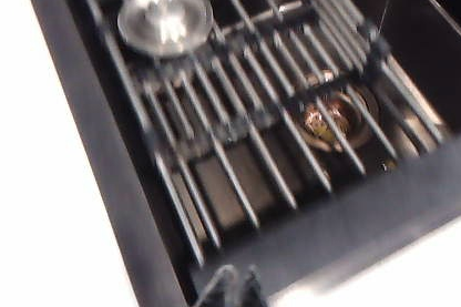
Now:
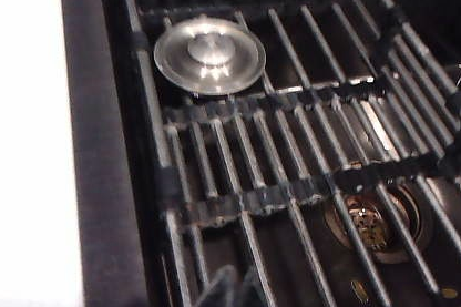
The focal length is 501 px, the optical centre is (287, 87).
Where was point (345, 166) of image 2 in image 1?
[289, 92]
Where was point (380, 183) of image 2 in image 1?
[318, 100]
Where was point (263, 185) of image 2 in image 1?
[227, 120]
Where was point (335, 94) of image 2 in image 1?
[275, 31]
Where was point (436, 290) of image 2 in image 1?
[363, 171]
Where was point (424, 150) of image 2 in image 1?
[350, 65]
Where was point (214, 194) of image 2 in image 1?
[191, 135]
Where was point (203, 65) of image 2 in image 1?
[161, 29]
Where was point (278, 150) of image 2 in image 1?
[236, 87]
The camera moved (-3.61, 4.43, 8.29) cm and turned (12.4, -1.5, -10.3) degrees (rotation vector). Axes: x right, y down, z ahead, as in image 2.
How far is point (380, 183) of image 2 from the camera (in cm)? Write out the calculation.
Match in image 1: (318, 100)
Lens distortion: small
Corrected for the turn = (318, 100) rotated by (-12.4, 1.5, 10.3) degrees = (319, 217)
Disparity in x = 319 - 380 = -61 px
Pixels from centre = 319 - 287 = 32 px
Depth = (focal length * move right - pixels from centre * move ahead) / disparity = (501 * (-3.61) - 32 * 8.29) / (-61) = (-1808.61 - 265.28) / (-61) = -2073.89 / (-61) = 34.0 cm
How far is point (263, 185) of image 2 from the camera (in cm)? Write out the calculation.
Match in image 1: (227, 120)
Lens distortion: small
Corrected for the turn = (227, 120) rotated by (-12.4, 1.5, 10.3) degrees = (223, 221)
Disparity in x = 223 - 263 = -40 px
Pixels from centre = 223 - 287 = -64 px
Depth = (focal length * move right - pixels from centre * move ahead) / disparity = (501 * (-3.61) - (-64) * 8.29) / (-40) = (-1808.61 - (-530.56)) / (-40) = -1278.05 / (-40) = 32.0 cm
